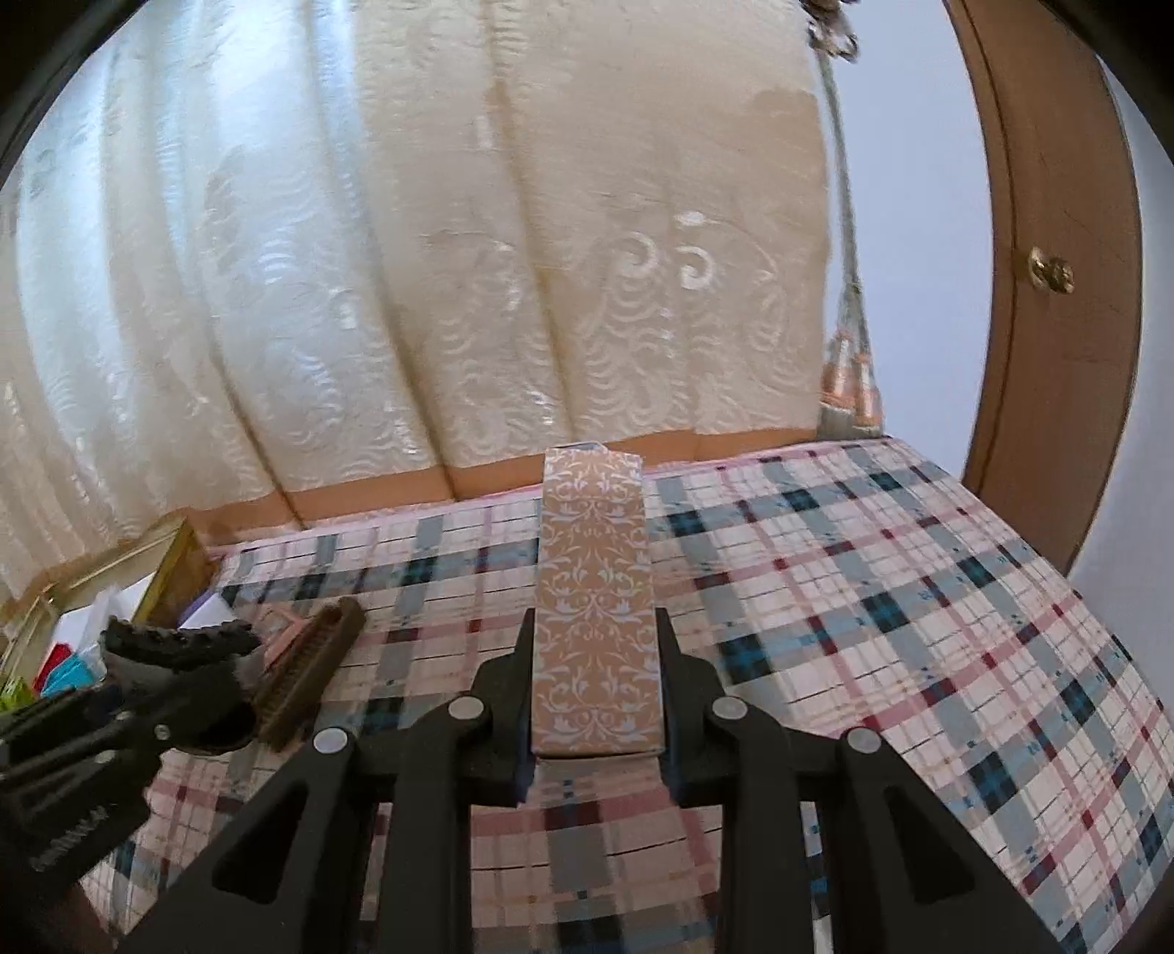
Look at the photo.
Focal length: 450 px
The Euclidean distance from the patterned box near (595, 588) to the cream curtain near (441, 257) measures 24 cm.
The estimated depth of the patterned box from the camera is 9 cm.
